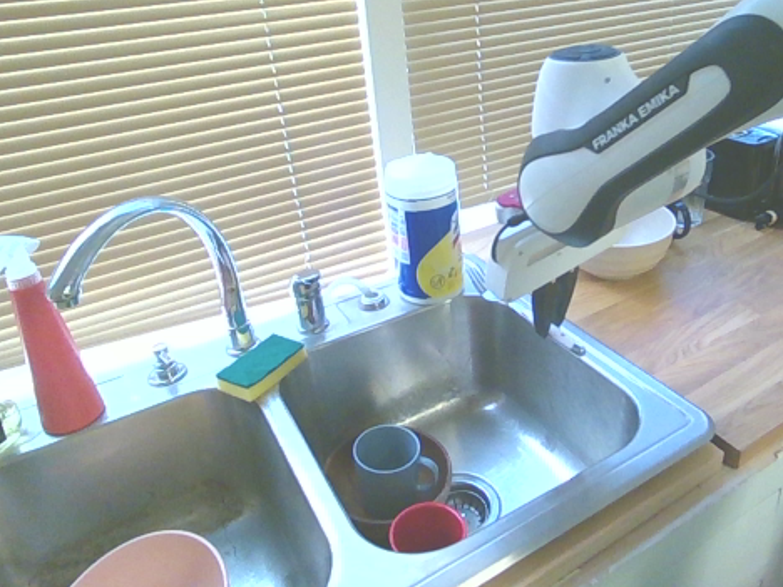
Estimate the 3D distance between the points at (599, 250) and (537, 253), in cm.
10.9
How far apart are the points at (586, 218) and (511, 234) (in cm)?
16.5
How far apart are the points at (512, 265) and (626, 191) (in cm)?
20.9
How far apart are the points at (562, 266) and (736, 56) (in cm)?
37.1
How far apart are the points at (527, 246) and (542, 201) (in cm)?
14.7
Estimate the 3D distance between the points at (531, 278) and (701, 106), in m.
0.321
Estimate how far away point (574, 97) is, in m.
0.610
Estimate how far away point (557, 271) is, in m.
0.737
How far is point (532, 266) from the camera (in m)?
0.702
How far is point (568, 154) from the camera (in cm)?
52.0
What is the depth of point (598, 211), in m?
0.514
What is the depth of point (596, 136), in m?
0.498
